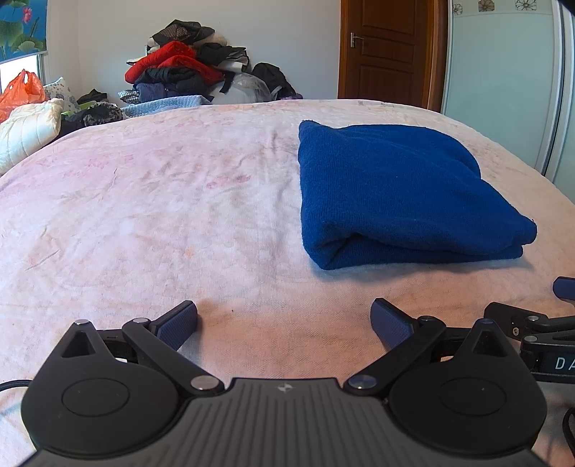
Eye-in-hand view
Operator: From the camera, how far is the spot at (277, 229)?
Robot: Around 198 mm
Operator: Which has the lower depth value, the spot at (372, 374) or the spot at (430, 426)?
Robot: The spot at (430, 426)
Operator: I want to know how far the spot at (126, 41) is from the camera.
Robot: Around 1547 mm
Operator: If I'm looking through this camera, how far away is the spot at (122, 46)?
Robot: Around 1571 mm
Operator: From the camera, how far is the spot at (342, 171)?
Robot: Around 189 mm
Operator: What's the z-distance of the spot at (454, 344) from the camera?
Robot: Around 79 mm
